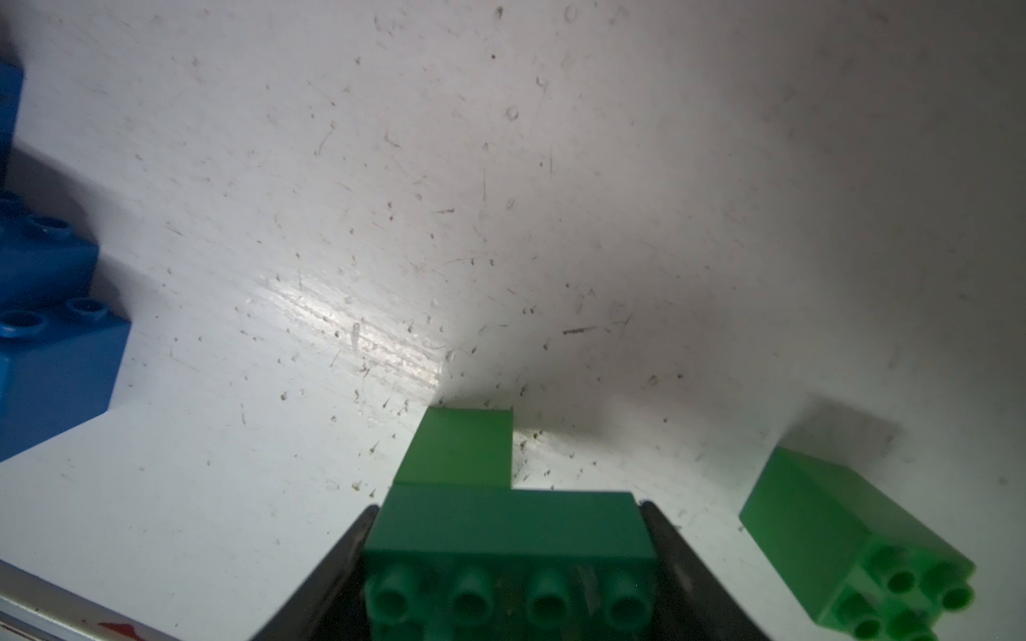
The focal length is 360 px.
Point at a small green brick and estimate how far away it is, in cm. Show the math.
Position in the image: (486, 564)
Edge pixels: (366, 563), (657, 563)
Span in the image = 657 - 366 = 291 px
True span ~ 5.8 cm
Depth = focal length * true span / span in the image = 360 * 5.8 / 291 = 7.2 cm
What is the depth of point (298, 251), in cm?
11.6
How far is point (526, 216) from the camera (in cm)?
11.3
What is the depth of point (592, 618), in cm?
7.1
